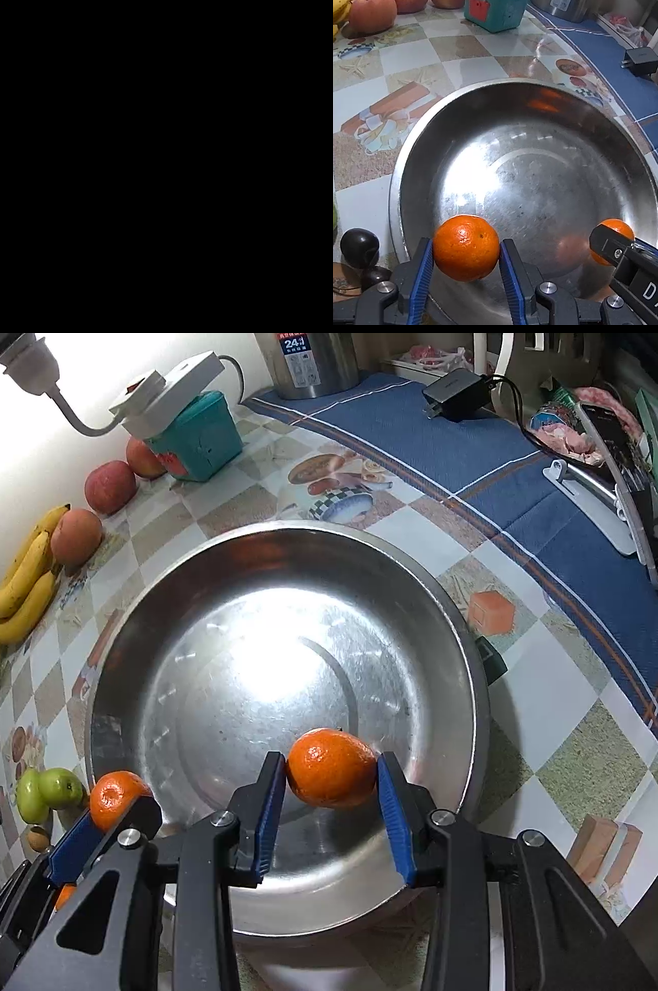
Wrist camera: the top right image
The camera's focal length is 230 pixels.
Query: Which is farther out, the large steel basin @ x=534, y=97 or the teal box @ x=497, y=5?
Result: the teal box
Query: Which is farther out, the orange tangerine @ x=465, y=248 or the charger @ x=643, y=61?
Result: the charger
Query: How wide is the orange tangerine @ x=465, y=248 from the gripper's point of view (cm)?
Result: approx. 3.4 centimetres
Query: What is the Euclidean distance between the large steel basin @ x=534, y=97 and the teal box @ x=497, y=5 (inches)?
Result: approx. 6.4 inches
